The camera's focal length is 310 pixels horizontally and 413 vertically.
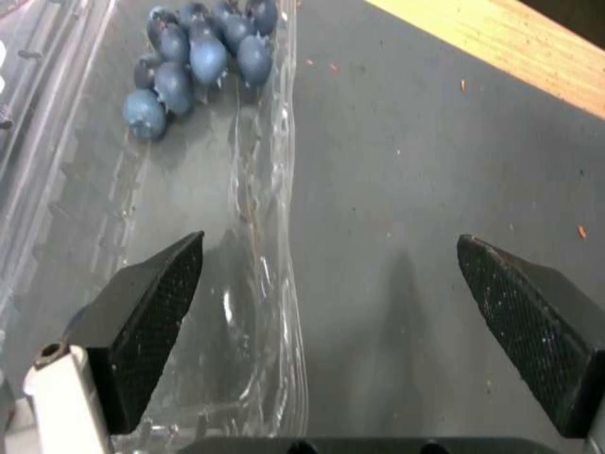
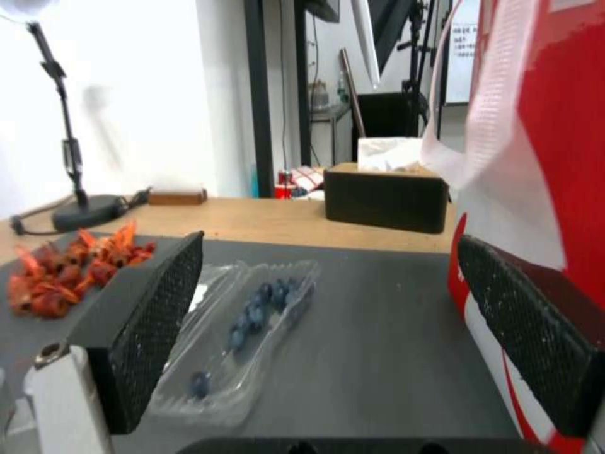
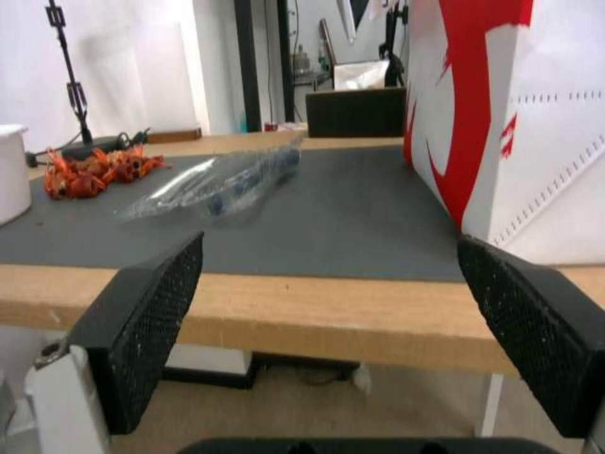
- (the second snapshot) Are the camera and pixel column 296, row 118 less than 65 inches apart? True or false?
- true
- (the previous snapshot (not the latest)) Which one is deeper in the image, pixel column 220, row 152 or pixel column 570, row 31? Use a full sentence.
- Comparing pixel column 570, row 31 with pixel column 220, row 152, the object at greater depth is pixel column 220, row 152.
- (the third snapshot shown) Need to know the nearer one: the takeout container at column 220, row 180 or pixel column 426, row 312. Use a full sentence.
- Comparing how far the takeout container at column 220, row 180 and pixel column 426, row 312 are from the camera, the nearer is pixel column 426, row 312.
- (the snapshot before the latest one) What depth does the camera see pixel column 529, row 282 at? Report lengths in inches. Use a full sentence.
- Pixel column 529, row 282 lies at roughly 3.4 inches from the camera.
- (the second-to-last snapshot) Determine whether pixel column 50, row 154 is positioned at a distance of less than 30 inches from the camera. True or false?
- false
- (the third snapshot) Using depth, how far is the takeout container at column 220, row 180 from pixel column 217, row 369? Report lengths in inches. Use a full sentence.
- Taking depth into account, the takeout container at column 220, row 180 and pixel column 217, row 369 are 37.9 inches apart.
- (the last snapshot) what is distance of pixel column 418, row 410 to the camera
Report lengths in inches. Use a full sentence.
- In camera coordinates, pixel column 418, row 410 has a depth of 42.2 inches.
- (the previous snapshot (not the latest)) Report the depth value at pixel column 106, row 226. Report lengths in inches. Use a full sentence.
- The range from the camera to pixel column 106, row 226 is 27.3 inches.
